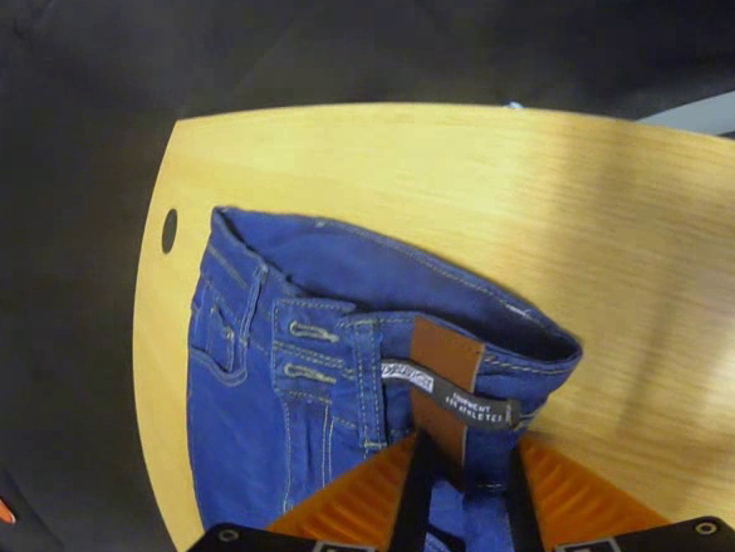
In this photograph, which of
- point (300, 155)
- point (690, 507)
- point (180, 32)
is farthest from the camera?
point (180, 32)

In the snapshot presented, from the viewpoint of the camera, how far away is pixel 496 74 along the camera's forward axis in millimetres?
603

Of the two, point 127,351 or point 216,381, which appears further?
point 127,351

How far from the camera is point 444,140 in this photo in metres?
0.161

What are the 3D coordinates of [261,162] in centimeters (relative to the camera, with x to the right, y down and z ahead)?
(-7.6, -8.7, 26.3)

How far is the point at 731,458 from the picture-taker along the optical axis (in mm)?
77

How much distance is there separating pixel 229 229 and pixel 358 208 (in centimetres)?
12.1

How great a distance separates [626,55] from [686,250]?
0.719 m

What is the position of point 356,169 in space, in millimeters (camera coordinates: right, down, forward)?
(-7, -61, 197)

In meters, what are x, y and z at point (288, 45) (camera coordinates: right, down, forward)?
(-0.127, -0.347, 0.457)

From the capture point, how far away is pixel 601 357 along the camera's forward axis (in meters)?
0.115

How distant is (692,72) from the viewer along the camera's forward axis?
0.508 meters

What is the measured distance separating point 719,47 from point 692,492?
0.875 metres

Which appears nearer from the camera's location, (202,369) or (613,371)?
(613,371)

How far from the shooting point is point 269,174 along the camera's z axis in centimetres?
25.3

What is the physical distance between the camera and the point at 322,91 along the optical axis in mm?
554

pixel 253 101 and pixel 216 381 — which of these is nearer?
pixel 216 381

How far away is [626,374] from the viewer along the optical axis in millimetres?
108

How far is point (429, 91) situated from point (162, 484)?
818mm

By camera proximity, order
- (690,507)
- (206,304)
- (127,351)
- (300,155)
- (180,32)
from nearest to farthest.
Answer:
1. (690,507)
2. (300,155)
3. (206,304)
4. (180,32)
5. (127,351)

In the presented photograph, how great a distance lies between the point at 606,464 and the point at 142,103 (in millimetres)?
598

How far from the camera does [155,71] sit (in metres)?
0.397

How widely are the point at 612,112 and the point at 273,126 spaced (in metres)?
0.773
